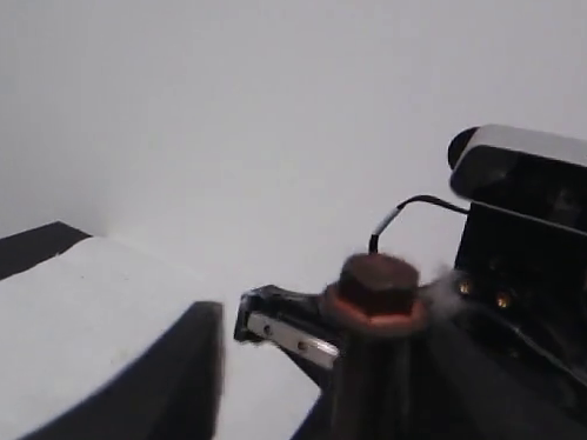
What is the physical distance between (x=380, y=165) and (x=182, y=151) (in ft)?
0.865

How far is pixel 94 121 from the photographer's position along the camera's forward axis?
794 mm

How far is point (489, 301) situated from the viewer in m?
0.195

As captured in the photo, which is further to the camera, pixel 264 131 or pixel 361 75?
pixel 264 131

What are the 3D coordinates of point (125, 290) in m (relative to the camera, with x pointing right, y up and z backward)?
(-0.206, -0.085, -0.723)

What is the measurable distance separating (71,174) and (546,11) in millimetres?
647

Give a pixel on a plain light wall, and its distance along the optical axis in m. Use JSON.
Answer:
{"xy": [275, 66], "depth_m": 0.680}

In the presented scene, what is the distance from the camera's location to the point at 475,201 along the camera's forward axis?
214 millimetres

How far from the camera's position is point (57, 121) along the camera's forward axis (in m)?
0.815

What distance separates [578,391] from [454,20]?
497 mm

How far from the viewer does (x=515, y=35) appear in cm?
57.4

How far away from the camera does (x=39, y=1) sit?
2.492 feet

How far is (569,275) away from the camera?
211 mm

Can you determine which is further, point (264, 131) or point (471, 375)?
point (264, 131)

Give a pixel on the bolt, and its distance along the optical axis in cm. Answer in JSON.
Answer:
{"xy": [378, 282], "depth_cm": 11.2}

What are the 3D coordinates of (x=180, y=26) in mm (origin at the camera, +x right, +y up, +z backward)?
(-139, 239, -705)

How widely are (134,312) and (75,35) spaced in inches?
14.61

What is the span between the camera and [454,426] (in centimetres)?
9.8

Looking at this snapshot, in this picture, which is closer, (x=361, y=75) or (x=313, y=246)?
(x=361, y=75)
